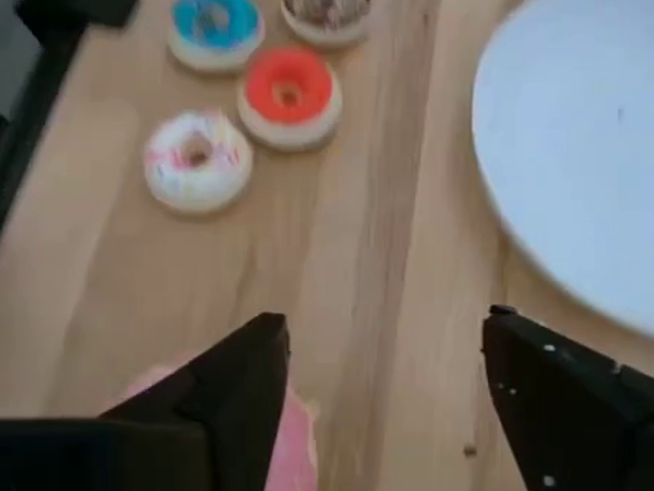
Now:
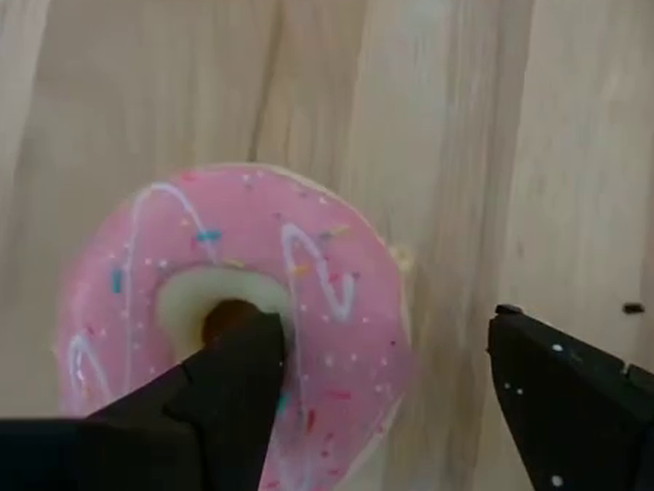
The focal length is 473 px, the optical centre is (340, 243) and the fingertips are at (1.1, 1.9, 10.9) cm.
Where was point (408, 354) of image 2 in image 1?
[316, 483]
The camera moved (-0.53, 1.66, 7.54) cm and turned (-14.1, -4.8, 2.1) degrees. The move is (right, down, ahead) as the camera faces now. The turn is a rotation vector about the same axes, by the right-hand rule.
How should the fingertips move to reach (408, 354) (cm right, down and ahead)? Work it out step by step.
In image 1: (316, 483)
Lens distortion: small
Without the rotation = (316, 483) rotated by (14.1, 4.8, -2.1) degrees = (362, 350)
Shift in x = 362 - 408 = -46 px
Pixels from centre = 362 - 340 = 22 px
Depth = (focal length * move right - pixels from centre * move ahead) / shift = (473 * (-0.53) - 22 * 7.54) / (-46) = (-250.69 - 165.88) / (-46) = -416.57 / (-46) = 9.1 cm
Right of the camera = (x - centre x) * depth / focal length = (408 - 340) * 9.1 / 473 = 1.3 cm
Down from the camera = (y - centre y) * depth / focal length = (354 - 243) * 9.1 / 473 = 2.1 cm
From the fingertips = (right, down, depth) - fingertips = (1.3, 2.1, 9.1) - (1.1, 1.9, 10.9) = (0.2, 0.2, -1.8) cm
Between the fingers? yes
